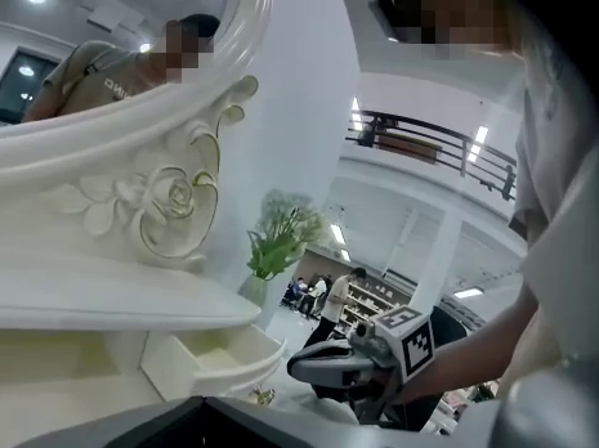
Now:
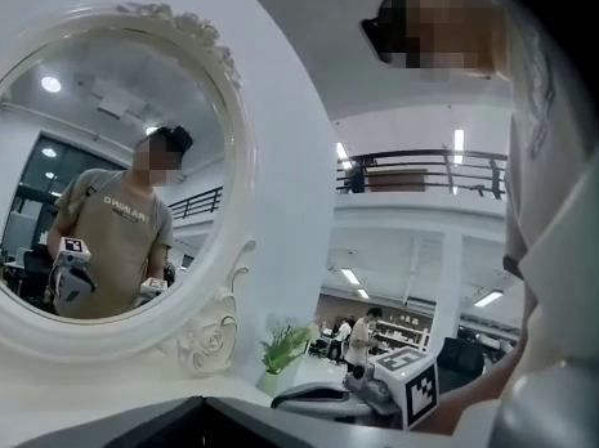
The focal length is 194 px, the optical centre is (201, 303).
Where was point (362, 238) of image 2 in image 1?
[359, 196]
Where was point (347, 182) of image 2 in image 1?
[356, 138]
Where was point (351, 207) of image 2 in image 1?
[355, 160]
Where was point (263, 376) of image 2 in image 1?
[248, 281]
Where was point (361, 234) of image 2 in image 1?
[359, 191]
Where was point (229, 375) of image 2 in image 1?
[202, 275]
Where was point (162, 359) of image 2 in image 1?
[83, 211]
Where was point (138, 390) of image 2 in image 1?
[30, 256]
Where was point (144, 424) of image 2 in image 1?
on the gripper
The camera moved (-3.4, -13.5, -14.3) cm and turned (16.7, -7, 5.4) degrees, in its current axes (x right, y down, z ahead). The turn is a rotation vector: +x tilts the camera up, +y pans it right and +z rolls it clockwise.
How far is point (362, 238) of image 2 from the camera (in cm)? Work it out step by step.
Match in image 1: (359, 196)
Lens distortion: too large to triangulate
Estimated depth ≈ 227.1 cm
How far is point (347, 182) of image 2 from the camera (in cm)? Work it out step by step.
Match in image 1: (356, 138)
Lens distortion: too large to triangulate
Estimated depth ≈ 225.2 cm
